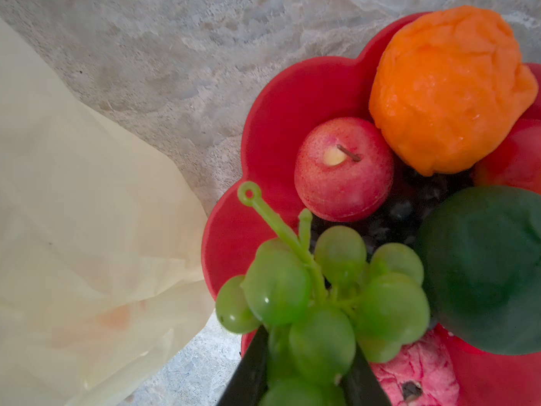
- Figure out the distance from the fingertips to the dark green round fruit @ (520, 273). (Unit: centimetres) No need to be exact.
- 9 centimeters
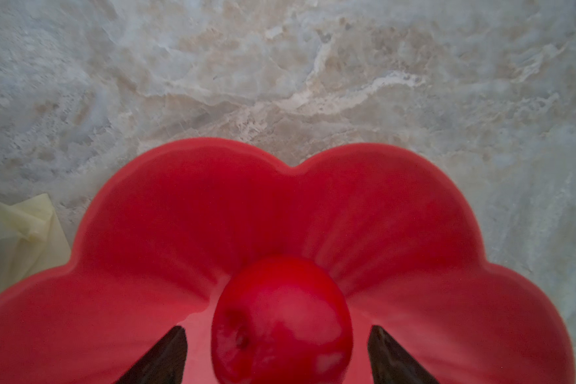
- Figure out the distance from the fingertips to the plastic bag @ (16, 239). (Unit: centimetres) No need to be exact.
- 15 centimeters
